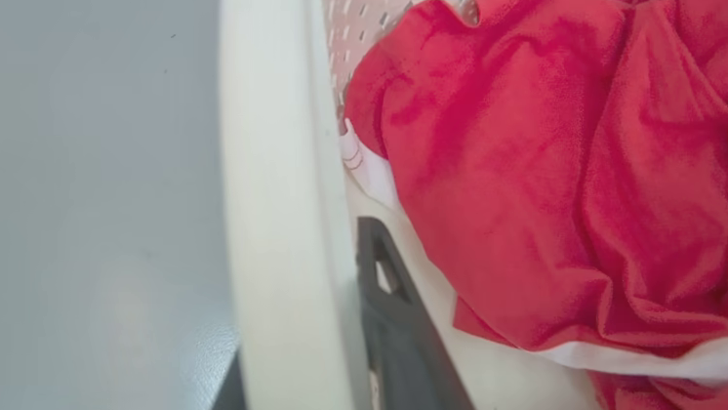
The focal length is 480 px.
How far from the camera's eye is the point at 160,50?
0.39 m

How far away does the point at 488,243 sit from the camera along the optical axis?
0.595 ft

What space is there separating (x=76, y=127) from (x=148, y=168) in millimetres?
65

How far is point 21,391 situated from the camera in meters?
0.32

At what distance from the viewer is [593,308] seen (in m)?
0.18

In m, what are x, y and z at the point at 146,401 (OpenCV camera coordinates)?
(-0.154, 0.140, 0.336)

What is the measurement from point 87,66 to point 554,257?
1.226ft

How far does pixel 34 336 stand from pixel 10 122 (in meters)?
0.16

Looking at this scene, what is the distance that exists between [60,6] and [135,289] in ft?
0.79

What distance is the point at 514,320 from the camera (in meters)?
0.18

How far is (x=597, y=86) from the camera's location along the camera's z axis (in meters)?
0.19

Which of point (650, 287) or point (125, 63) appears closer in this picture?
point (650, 287)

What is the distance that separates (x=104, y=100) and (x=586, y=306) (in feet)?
1.20

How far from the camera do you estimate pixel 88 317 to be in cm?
33.9

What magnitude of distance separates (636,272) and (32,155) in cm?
39.9

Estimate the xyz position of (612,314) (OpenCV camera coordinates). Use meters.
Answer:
(0.091, 0.040, 0.179)

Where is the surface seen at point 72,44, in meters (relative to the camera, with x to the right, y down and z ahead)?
(-0.236, -0.130, 0.375)

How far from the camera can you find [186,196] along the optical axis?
1.215 feet

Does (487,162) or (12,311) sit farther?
(12,311)

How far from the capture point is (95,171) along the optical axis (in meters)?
0.36

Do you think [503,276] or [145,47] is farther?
[145,47]
